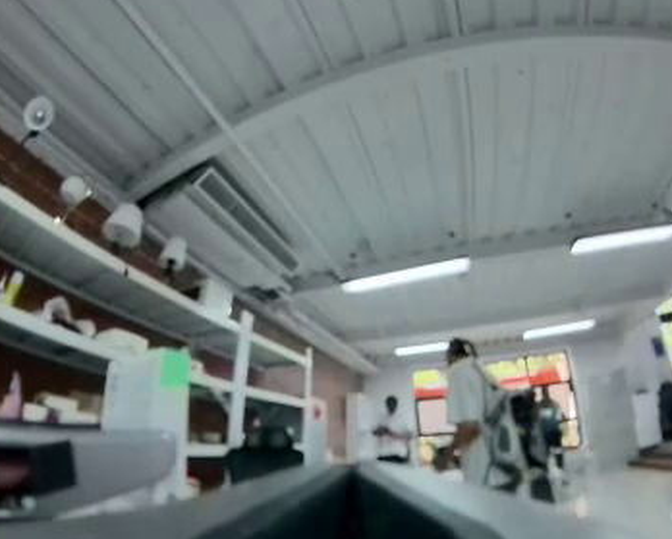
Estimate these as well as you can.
What's the z-distance of the surface at (508, 170) from the camera in centimeters?
207

When you look at this photo, can you tell me which of the two, the surface at (271, 321) or the surface at (304, 74), is positioned farther away from the camera that took it?
surface at (271, 321)

Is the surface at (605, 362) further back in the scene than the surface at (504, 165)?
yes

What's the spatial distance between the surface at (605, 362) and the surface at (319, 219) in centimeters?
610

Compute the depth of the surface at (406, 286) in camera coordinates. I need it in centimeters.
366

